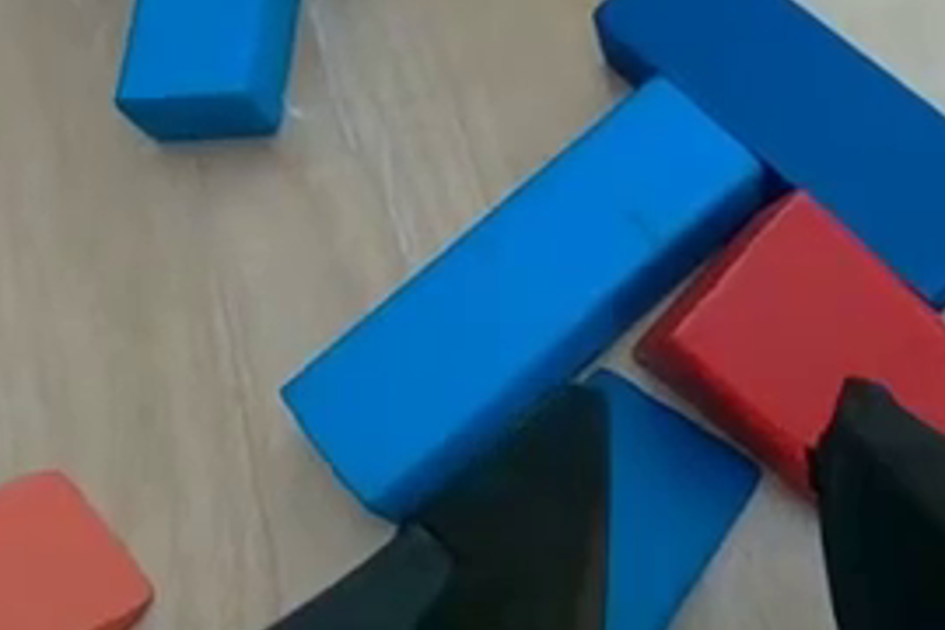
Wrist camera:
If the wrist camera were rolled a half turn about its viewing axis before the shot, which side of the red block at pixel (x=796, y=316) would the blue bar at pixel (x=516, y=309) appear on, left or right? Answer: right
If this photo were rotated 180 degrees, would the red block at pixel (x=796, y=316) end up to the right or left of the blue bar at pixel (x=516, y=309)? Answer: left
